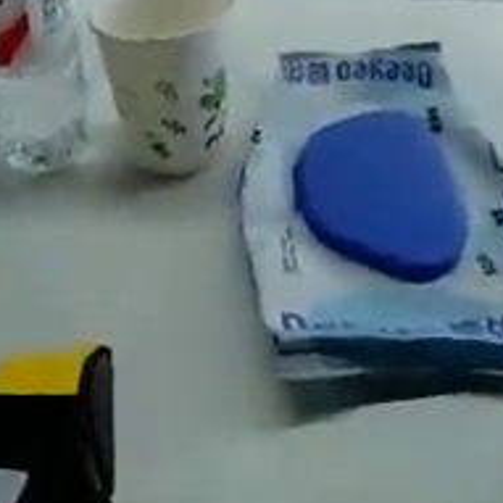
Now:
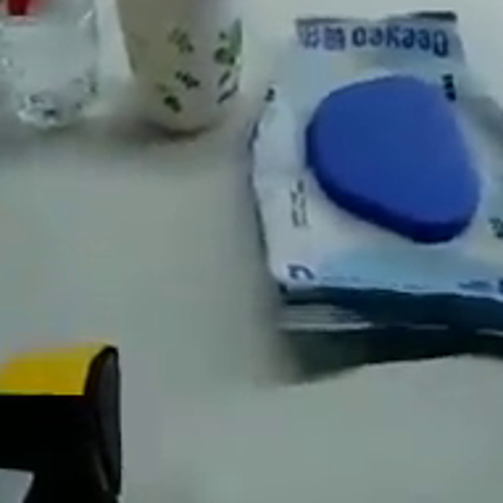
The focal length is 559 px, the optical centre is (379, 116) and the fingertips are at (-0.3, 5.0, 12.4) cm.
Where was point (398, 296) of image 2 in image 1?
[389, 342]
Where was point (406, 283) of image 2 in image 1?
[397, 327]
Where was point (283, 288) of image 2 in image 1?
[276, 339]
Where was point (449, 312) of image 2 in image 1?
[439, 354]
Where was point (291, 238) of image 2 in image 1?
[282, 286]
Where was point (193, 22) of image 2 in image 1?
[178, 72]
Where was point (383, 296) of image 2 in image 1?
[374, 343]
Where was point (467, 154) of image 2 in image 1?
[454, 188]
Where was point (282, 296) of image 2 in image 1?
[275, 347]
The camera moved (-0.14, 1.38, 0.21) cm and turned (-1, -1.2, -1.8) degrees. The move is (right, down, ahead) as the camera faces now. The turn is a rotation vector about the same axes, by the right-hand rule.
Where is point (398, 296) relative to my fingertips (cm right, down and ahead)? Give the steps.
Match in image 1: (389, 342)
Lens distortion: too large to triangulate
Estimated depth ≈ 16.8 cm
Right of the camera ≈ 0.6 cm
Down from the camera ≈ 5.6 cm
Offset = (right, down, depth) - fingertips = (0.6, 5.6, 16.8) - (-0.3, 5.0, 12.4) = (0.9, 0.6, 4.4) cm
Would closing now pinch that exact spot? no
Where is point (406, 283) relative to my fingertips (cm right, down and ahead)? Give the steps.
Match in image 1: (397, 327)
Lens distortion: too large to triangulate
Estimated depth ≈ 19.0 cm
Right of the camera = (x - centre x) · depth / focal length = (406 - 379) · 19.0 / 559 = 0.9 cm
Down from the camera = (y - centre y) · depth / focal length = (283 - 116) · 19.0 / 559 = 5.7 cm
Offset = (right, down, depth) - fingertips = (0.9, 5.7, 19.0) - (-0.3, 5.0, 12.4) = (1.2, 0.7, 6.6) cm
Would closing now pinch that exact spot? no
